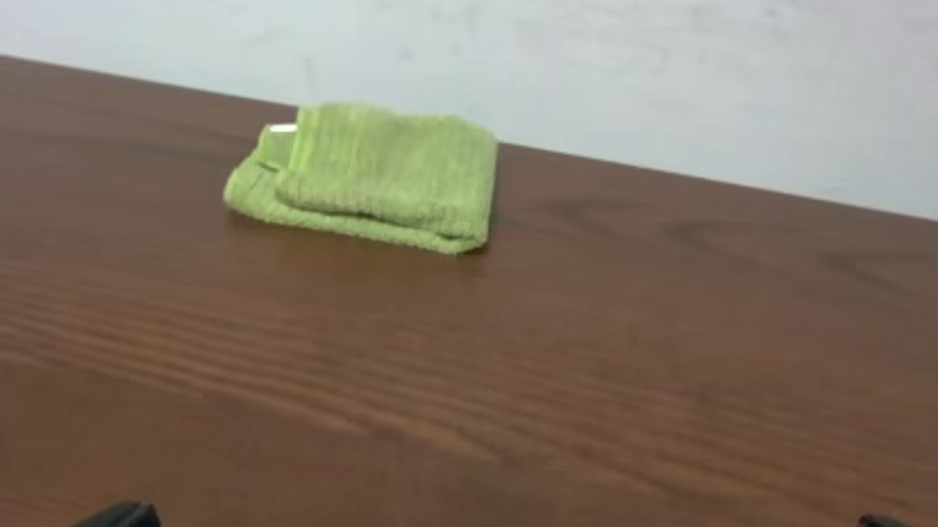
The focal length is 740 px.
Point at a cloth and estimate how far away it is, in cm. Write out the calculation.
Position in the image: (380, 173)
Edges: (255, 150), (492, 192)
Apparent size = sqrt((492 - 255)^2 + (192 - 150)^2) = 241 px
Actual size: about 16.1 cm
Distance from the camera = focal length * actual size / apparent size = 740 * 16.1 / 241 = 49.4 cm
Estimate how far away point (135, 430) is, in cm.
31.6
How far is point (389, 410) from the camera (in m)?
0.345
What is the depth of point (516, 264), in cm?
46.5
